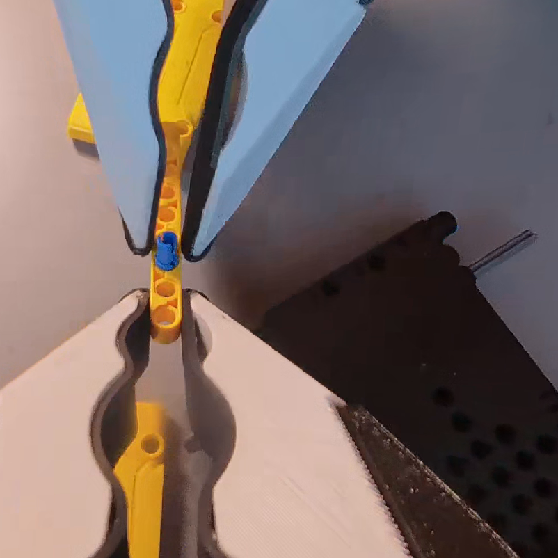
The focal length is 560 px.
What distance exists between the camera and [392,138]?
0.219 metres

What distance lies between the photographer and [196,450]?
0.157 m

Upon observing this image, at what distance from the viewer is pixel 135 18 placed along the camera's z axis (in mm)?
114

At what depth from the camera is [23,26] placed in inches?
7.98

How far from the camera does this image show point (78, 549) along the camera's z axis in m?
0.063
